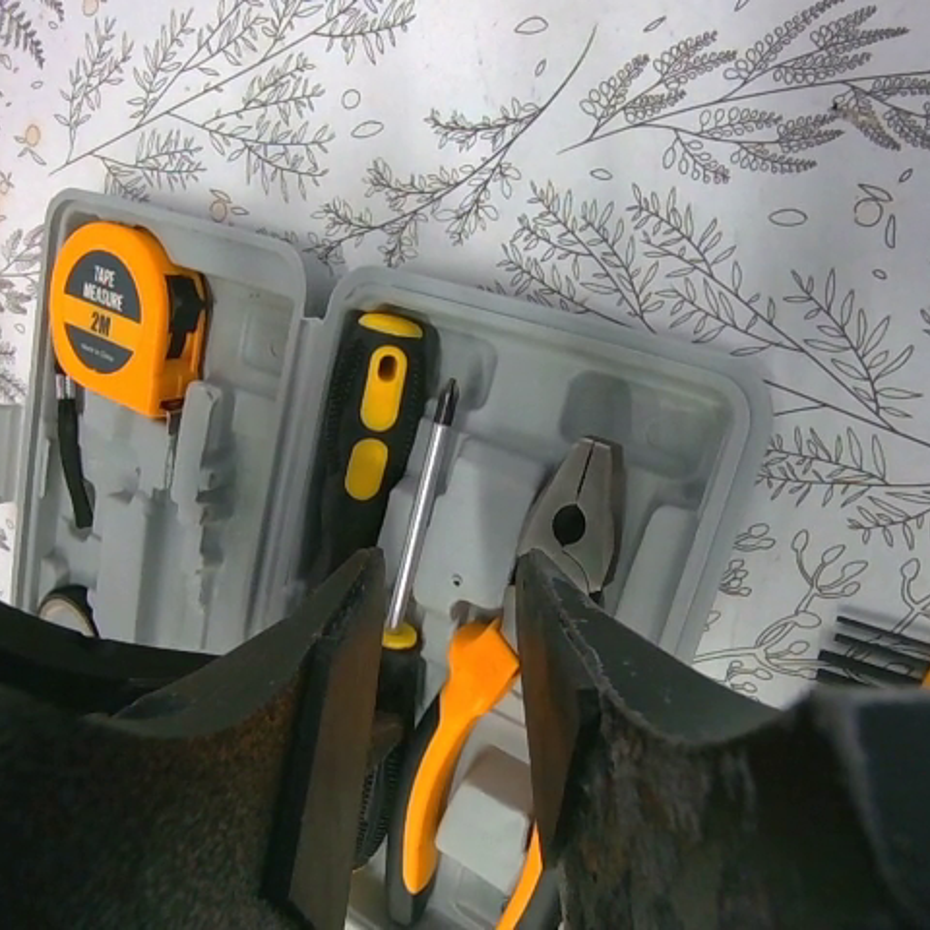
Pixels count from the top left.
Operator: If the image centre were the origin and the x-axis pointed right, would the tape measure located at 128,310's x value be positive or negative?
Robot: negative
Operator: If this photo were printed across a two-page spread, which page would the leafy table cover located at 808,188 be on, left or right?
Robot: right
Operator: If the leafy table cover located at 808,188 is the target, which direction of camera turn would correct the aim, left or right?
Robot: right
